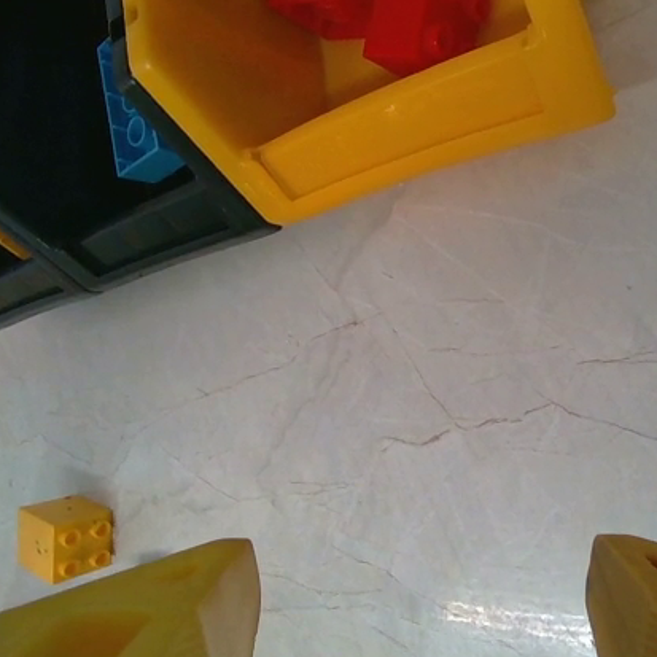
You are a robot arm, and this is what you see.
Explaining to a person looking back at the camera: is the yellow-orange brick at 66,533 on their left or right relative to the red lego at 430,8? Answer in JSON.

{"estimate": "right"}

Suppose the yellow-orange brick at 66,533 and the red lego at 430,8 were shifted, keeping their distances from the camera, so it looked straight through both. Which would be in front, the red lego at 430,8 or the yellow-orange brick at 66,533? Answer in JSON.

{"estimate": "the red lego"}

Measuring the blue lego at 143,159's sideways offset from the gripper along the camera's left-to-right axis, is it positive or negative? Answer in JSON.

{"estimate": "negative"}

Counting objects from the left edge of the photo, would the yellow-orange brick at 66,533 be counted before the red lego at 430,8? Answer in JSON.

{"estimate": "yes"}

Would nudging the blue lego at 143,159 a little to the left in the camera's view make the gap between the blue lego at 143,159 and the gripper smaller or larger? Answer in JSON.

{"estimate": "larger"}

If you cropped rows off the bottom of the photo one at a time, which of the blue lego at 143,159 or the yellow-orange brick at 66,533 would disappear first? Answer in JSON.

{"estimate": "the yellow-orange brick"}

